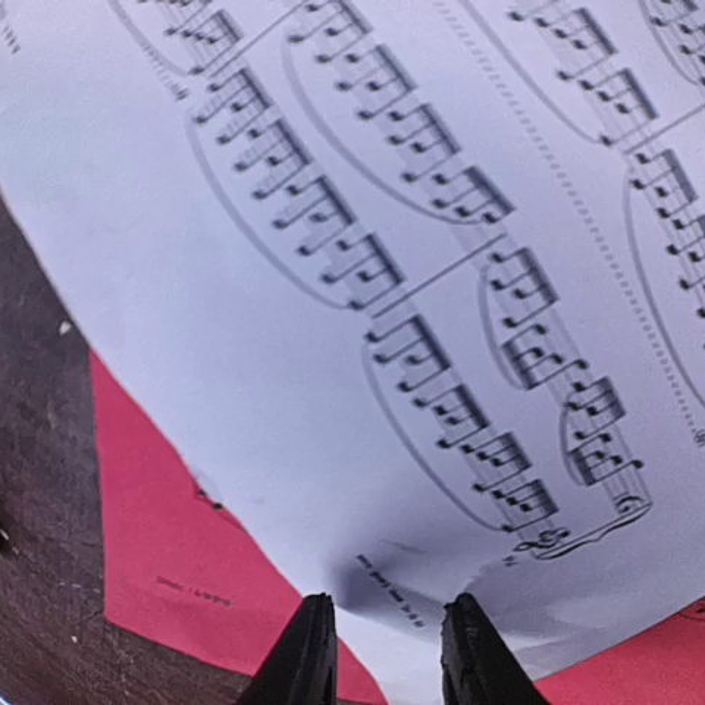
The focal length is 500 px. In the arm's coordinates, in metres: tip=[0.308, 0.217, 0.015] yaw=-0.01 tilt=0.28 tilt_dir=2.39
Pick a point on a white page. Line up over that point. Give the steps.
White page: at (466, 282)
Going straight down, the gripper lands at: (391, 608)
Gap right in the picture ≈ 0.013 m
Gap up in the picture ≈ 0.067 m
Picture right, in the arm's axes = (cos(yaw), sin(yaw)) = (cos(-0.01), sin(-0.01)) = (1.000, -0.010)
Picture up, in the arm's axes = (-sin(yaw), cos(yaw)) = (0.010, 1.000)
Move = gap right × picture right + gap up × picture up = 0.013 × (1.000, -0.010) + 0.067 × (0.010, 1.000) = (0.014, 0.067) m
Goal = tip + move = (0.308, 0.217) + (0.014, 0.067) = (0.322, 0.284) m
Length of the move = √(0.014² + 0.067²) = 0.068 m
Lined up to begin with (within 0.02 m)? 0.068 ≥ 0.02, so no
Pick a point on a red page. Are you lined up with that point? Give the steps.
Red page: at (191, 583)
Going straight down, the gripper lands at: (391, 608)
Gap right in the picture ≈ -0.050 m
Gap up in the picture ≈ -0.004 m
Picture right, in the arm's axes = (cos(yaw), sin(yaw)) = (cos(-0.01), sin(-0.01)) = (1.000, -0.010)
Picture up, in the arm's axes = (-sin(yaw), cos(yaw)) = (0.010, 1.000)
Move = gap right × picture right + gap up × picture up = -0.050 × (1.000, -0.010) + (-0.004) × (0.010, 1.000) = (-0.050, -0.004) m
Goal = tip + move = (0.308, 0.217) + (-0.050, -0.004) = (0.258, 0.213) m
Length of the move = √((-0.050)² + (-0.004)²) = 0.050 m
Lined up (within 0.02 m)? 0.050 ≥ 0.02, so no
